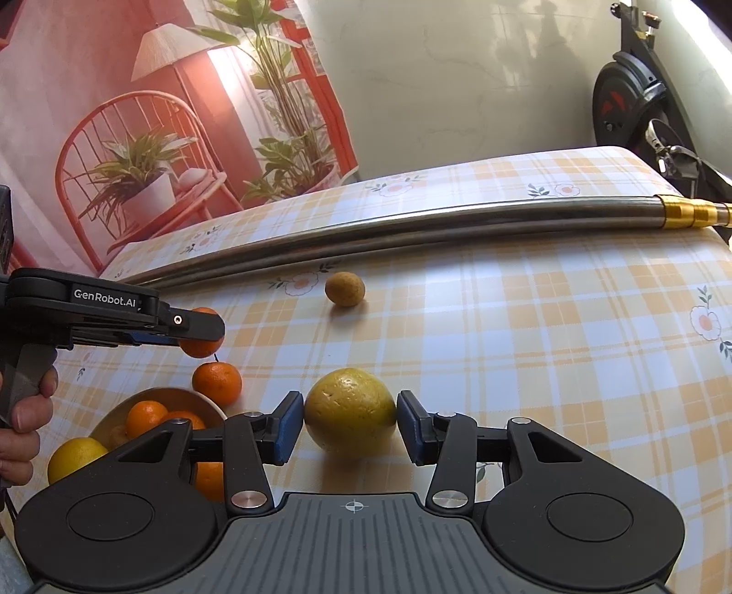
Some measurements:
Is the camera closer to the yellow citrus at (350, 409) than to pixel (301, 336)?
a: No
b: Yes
b
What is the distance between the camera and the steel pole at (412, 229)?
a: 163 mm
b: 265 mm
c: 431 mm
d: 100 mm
b
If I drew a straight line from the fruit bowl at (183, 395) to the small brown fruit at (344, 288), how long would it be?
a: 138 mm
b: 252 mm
a
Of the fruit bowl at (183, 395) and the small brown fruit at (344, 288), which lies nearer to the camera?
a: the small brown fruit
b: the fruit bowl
b
